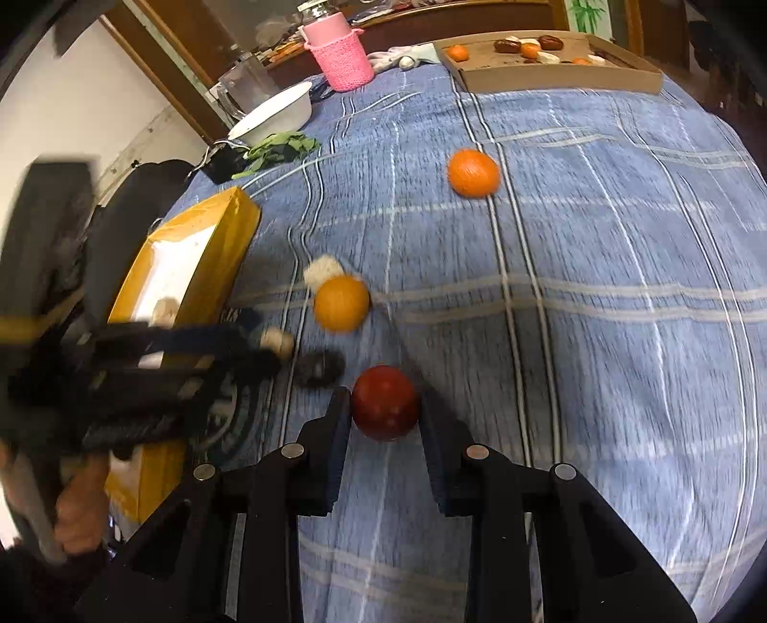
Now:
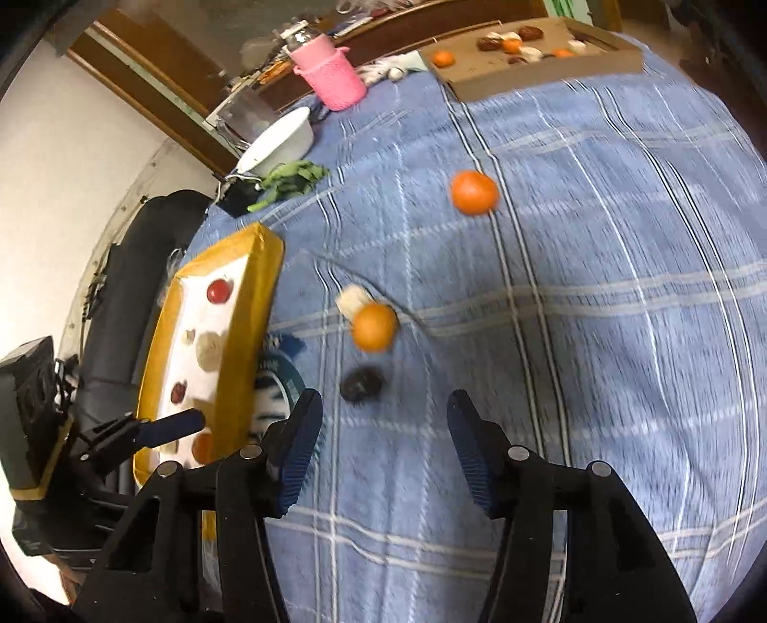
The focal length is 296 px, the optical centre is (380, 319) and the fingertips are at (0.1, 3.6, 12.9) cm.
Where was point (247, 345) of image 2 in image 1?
[202, 315]
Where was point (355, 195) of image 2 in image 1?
[343, 167]
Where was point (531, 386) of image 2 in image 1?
[521, 389]
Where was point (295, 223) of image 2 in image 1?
[275, 192]
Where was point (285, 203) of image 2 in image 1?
[269, 171]
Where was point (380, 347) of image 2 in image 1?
[346, 327]
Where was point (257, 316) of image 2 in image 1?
[218, 285]
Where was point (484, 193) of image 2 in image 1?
[485, 175]
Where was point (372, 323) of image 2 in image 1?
[338, 298]
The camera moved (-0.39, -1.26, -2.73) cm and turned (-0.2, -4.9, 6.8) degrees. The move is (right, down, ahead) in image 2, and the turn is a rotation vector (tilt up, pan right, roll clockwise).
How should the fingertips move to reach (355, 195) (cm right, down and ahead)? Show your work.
In image 1: (343, 167)
Lens distortion: too large to triangulate
Depth ≈ 25.3 cm
Right of the camera ≈ -2.3 cm
Down from the camera ≈ -11.4 cm
Offset = (right, down, depth) - fingertips = (-2.3, -11.4, 25.3) - (0.1, 3.6, 12.9) = (-2.4, -15.0, 12.4) cm
Would the fingertips close on that exact spot? no
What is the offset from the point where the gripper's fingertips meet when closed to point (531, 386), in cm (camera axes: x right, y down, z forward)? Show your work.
In image 1: (521, 389)
Lens distortion: too large to triangulate
Depth ≈ 14.0 cm
Right of the camera ≈ 8.0 cm
Down from the camera ≈ 3.5 cm
Offset = (right, down, depth) - fingertips = (8.0, 3.5, 14.0) - (0.1, 3.6, 12.9) = (7.9, -0.1, 1.1) cm
Would the fingertips close on that exact spot? no
